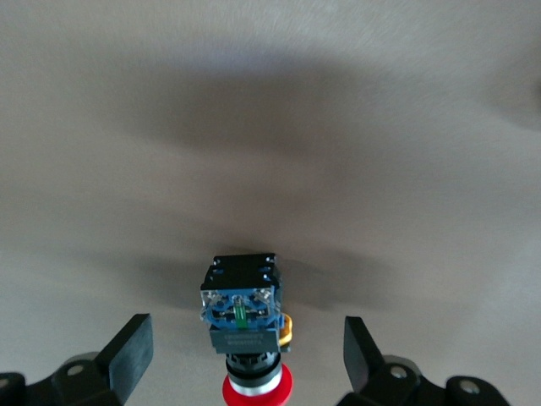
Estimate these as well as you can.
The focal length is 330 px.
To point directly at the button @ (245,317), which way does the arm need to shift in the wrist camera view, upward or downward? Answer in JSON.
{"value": "up"}
